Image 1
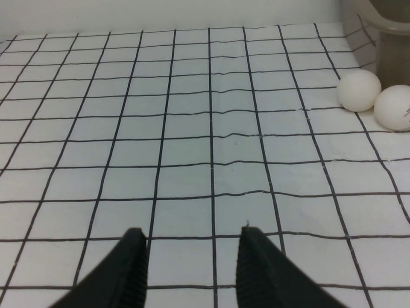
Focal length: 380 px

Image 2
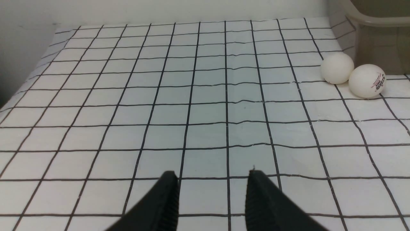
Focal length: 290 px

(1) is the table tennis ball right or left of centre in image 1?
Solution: right
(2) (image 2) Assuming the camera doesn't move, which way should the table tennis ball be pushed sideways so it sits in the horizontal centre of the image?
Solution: left
